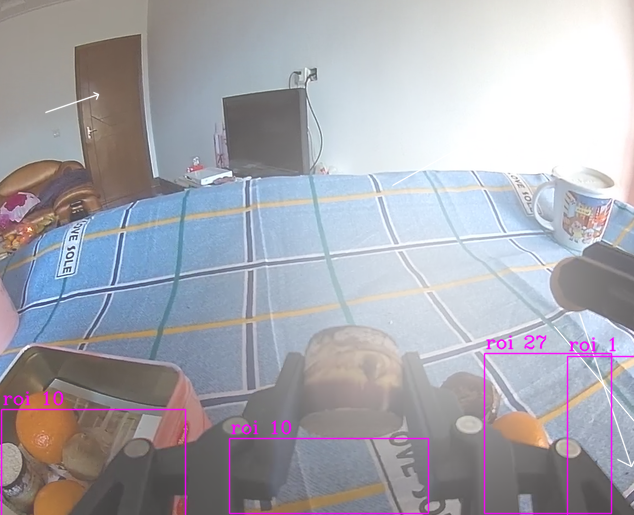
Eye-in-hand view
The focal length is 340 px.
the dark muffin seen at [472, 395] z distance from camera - 152 millimeters.
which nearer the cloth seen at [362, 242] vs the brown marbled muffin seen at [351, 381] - The brown marbled muffin.
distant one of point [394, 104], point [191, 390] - Point [394, 104].
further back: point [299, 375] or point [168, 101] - Point [168, 101].
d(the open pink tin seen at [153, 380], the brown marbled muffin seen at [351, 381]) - 131 millimeters.
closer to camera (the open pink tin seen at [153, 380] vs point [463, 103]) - The open pink tin seen at [153, 380].
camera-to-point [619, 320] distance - 77 millimeters.
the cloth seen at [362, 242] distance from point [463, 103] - 1041 millimeters.
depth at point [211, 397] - 191 millimeters.
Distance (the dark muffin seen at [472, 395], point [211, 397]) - 155 millimeters.
